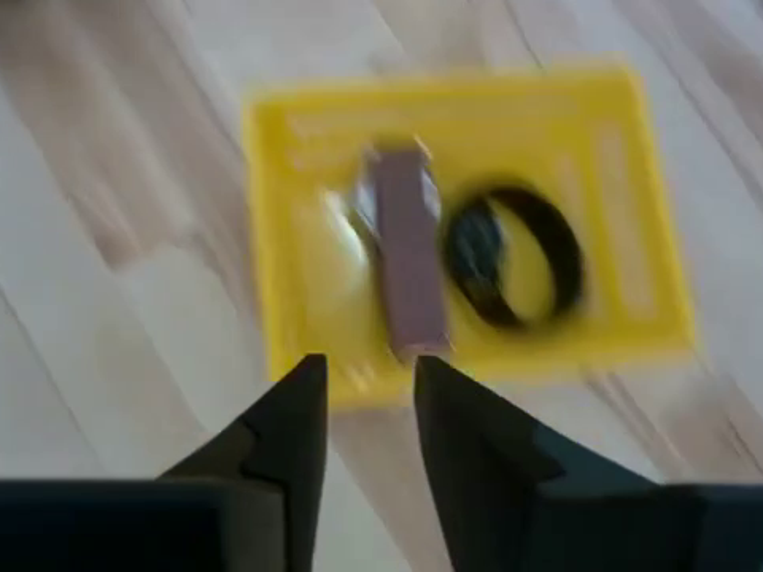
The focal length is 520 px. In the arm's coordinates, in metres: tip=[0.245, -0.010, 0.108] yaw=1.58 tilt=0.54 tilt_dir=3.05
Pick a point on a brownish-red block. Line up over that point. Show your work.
Brownish-red block: at (406, 253)
Where the gripper would land: (330, 379)
Offset right in the image ≈ 0.029 m
Offset up in the image ≈ 0.052 m
Image right, in the arm's axes = (cos(yaw), sin(yaw)) = (cos(1.58), sin(1.58)) = (-0.009, 1.000)
Image up, in the arm's axes = (-sin(yaw), cos(yaw)) = (-1.000, -0.009)
Move = offset right × image right + offset up × image up = 0.029 × (-0.009, 1.000) + 0.052 × (-1.000, -0.009) = (-0.052, 0.029) m
Goal = tip + move = (0.245, -0.010) + (-0.052, 0.029) = (0.193, 0.019) m
Length of the move = √((-0.052)² + 0.029²) = 0.060 m
Lined up before the move (within 0.02 m)? 0.060 ≥ 0.02, so no
